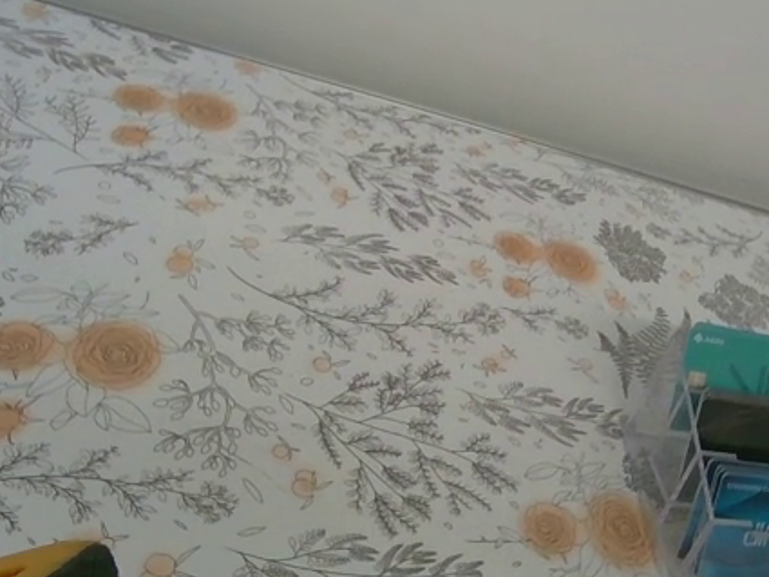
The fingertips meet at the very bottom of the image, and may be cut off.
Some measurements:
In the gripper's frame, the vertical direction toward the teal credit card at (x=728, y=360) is down.
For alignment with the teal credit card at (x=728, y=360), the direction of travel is right.
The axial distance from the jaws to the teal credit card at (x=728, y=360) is 10 in.
